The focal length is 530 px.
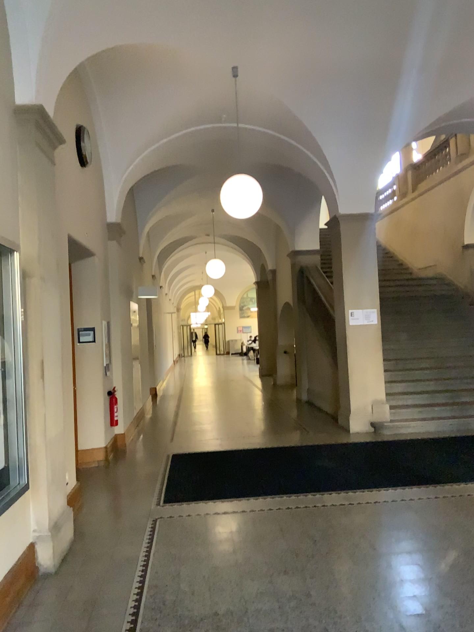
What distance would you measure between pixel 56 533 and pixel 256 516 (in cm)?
163

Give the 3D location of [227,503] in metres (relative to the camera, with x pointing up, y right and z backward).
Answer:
(-1.78, -0.08, -4.82)

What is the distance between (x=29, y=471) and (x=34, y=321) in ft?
3.19

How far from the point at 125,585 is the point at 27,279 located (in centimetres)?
210

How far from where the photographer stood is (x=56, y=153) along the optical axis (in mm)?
4176

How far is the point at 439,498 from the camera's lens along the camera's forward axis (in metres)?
4.70

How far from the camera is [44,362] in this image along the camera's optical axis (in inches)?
147

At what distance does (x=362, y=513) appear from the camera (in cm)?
443

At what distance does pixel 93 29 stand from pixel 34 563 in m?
4.07

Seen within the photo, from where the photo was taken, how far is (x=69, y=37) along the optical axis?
413cm

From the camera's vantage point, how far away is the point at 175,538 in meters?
4.05

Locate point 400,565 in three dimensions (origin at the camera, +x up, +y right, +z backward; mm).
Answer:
(-1685, 1079, -3461)

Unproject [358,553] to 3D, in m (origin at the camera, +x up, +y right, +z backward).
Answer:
(-1.70, 0.85, -3.67)

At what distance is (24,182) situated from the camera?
3.69 meters

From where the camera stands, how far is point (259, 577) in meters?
3.37

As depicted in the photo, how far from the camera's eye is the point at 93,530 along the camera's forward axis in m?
4.30
